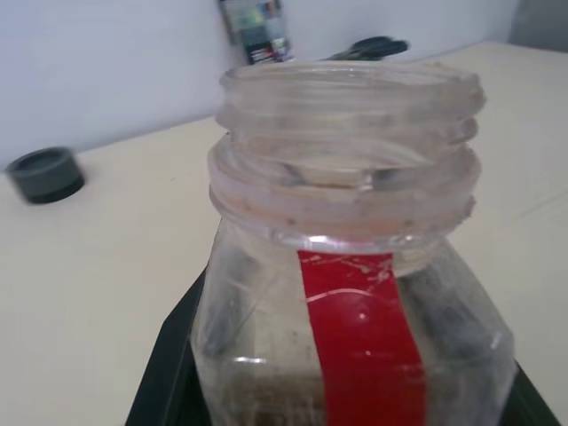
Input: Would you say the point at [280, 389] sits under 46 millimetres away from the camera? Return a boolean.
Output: false
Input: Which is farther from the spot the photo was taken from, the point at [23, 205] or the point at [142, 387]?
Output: point at [23, 205]
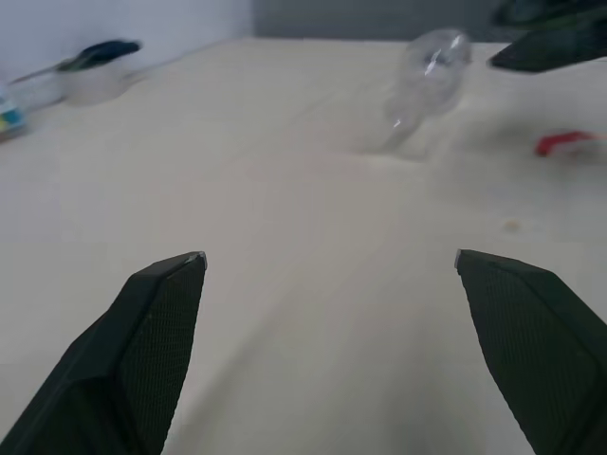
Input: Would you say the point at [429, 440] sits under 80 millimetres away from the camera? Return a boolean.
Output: false
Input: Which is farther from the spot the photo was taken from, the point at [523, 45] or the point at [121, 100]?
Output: point at [121, 100]
